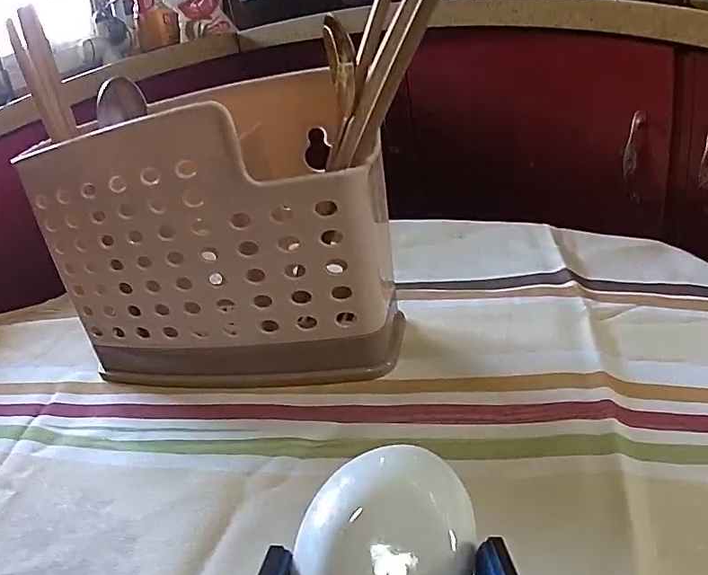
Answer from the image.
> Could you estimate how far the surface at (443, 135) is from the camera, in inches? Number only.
27.6
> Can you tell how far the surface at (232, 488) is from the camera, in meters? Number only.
0.216
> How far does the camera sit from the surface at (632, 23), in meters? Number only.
0.453
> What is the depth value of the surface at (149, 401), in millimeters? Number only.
280
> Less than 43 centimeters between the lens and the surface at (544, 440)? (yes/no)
yes
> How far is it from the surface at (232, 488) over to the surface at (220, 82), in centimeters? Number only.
83.7
